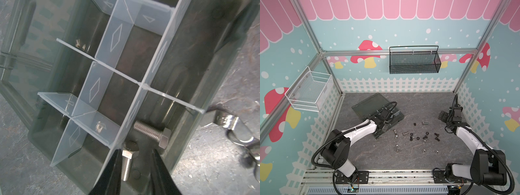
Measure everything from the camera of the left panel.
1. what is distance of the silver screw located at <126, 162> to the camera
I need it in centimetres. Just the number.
15.4
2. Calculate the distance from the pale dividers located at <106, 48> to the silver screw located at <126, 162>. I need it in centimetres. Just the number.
14.5
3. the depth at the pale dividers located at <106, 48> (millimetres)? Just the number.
137
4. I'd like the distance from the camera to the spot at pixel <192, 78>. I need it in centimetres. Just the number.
14.4
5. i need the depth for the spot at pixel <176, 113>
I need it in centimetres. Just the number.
15.2
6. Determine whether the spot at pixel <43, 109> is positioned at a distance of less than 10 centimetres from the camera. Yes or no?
No
